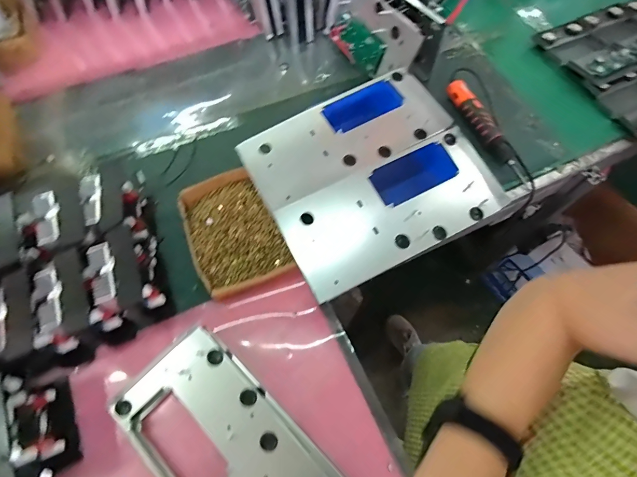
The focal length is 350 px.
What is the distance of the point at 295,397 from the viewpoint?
56.3cm

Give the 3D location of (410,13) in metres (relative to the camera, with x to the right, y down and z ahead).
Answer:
(0.199, -0.491, 0.763)

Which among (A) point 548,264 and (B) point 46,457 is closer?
(B) point 46,457

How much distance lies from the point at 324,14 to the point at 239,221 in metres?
0.62

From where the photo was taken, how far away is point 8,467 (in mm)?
430

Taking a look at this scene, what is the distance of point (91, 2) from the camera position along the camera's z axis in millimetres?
953

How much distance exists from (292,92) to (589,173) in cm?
76.1

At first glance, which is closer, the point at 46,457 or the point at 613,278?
the point at 613,278

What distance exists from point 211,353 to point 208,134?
1.632ft

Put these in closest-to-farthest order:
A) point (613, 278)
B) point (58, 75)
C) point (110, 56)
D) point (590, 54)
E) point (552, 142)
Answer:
1. point (613, 278)
2. point (552, 142)
3. point (590, 54)
4. point (58, 75)
5. point (110, 56)

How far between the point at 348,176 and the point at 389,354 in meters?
0.95

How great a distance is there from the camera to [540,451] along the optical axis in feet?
0.96

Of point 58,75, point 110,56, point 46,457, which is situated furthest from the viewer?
point 110,56

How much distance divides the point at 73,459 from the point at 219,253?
1.240 ft

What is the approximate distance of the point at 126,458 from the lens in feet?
1.84

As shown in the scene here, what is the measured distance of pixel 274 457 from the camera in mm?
505

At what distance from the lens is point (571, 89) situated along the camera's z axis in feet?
2.77

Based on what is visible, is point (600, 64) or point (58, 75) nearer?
point (600, 64)

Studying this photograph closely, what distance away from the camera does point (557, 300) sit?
0.947ft

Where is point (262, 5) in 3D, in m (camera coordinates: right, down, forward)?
(-0.138, -0.569, 0.858)

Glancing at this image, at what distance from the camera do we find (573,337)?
27.5 cm

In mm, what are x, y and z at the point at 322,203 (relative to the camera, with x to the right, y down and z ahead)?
(7, -61, 612)

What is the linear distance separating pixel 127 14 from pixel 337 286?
39.32 inches
